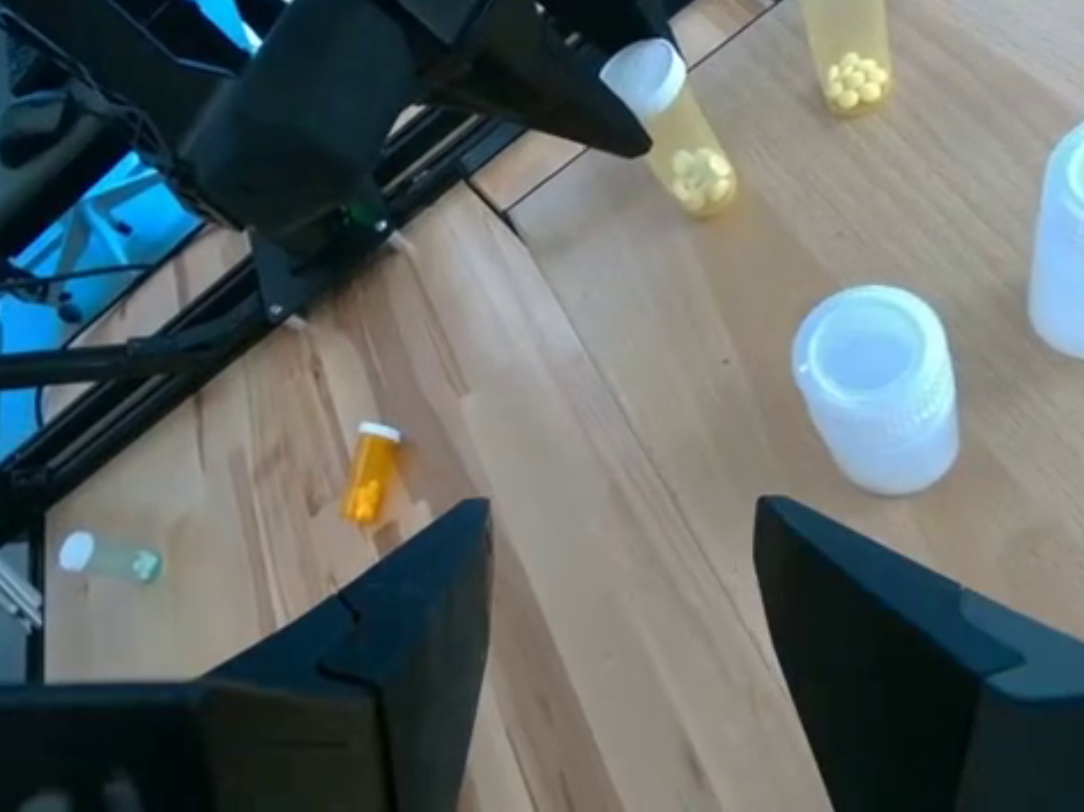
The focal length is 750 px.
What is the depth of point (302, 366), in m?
0.570
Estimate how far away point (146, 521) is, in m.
0.586
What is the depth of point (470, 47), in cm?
17.9
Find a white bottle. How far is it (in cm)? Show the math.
Position in the image: (878, 387)
Opposite edges: (808, 414), (950, 367)
Span in pixels = sqrt((950 - 808)**2 + (414 - 367)**2) = 150 px
True span ~ 3.0 cm
Depth = focal length * true span / span in pixels = 750 * 3.0 / 150 = 15.0 cm
